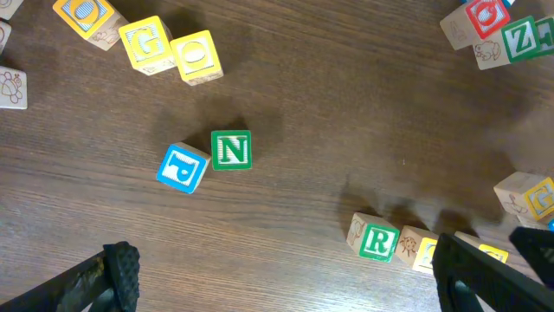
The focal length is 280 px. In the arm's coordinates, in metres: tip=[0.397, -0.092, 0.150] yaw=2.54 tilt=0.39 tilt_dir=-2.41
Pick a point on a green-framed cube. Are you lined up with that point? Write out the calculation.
Green-framed cube: pixel (231, 141)
Going straight down, the gripper lands at: (258, 180)
Gap right in the image ≈ -0.022 m
Gap up in the image ≈ 0.036 m
Image right, in the arm's axes = (cos(yaw), sin(yaw)) = (cos(2.54), sin(2.54)) = (-0.824, 0.566)
Image up, in the arm's axes = (-sin(yaw), cos(yaw)) = (-0.566, -0.824)
Move = gap right × image right + gap up × image up = -0.022 × (-0.824, 0.566) + 0.036 × (-0.566, -0.824) = (-0.002, -0.042) m
Goal = tip + move = (0.397, -0.092) + (-0.002, -0.042) = (0.395, -0.134) m
Length of the move = √((-0.002)² + (-0.042)²) = 0.042 m
Lined up (within 0.02 m)? 0.042 ≥ 0.02, so no
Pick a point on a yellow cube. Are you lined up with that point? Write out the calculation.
Yellow cube: pixel (193, 48)
Going straight down, the gripper lands at: (258, 180)
Gap right in the image ≈ -0.050 m
Gap up in the image ≈ 0.104 m
Image right, in the arm's axes = (cos(yaw), sin(yaw)) = (cos(2.54), sin(2.54)) = (-0.824, 0.566)
Image up, in the arm's axes = (-sin(yaw), cos(yaw)) = (-0.566, -0.824)
Move = gap right × image right + gap up × image up = -0.050 × (-0.824, 0.566) + 0.104 × (-0.566, -0.824) = (-0.018, -0.114) m
Goal = tip + move = (0.397, -0.092) + (-0.018, -0.114) = (0.379, -0.206) m
Length of the move = √((-0.018)² + (-0.114)²) = 0.115 m
Lined up (within 0.02 m)? 0.115 ≥ 0.02, so no
